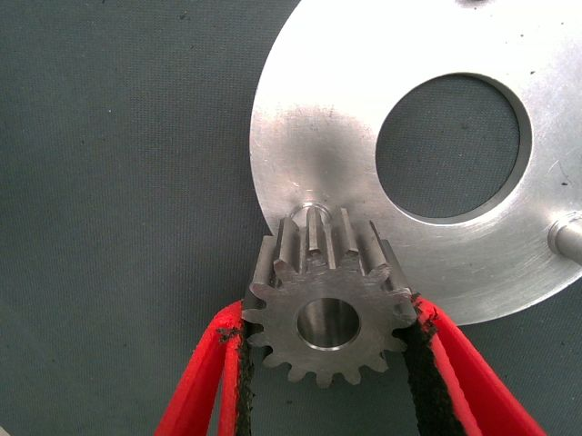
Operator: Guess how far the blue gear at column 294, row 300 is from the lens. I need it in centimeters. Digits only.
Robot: not in this picture
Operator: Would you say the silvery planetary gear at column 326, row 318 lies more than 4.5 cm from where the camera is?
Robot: yes
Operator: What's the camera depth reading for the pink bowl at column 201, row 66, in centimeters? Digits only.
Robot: not visible
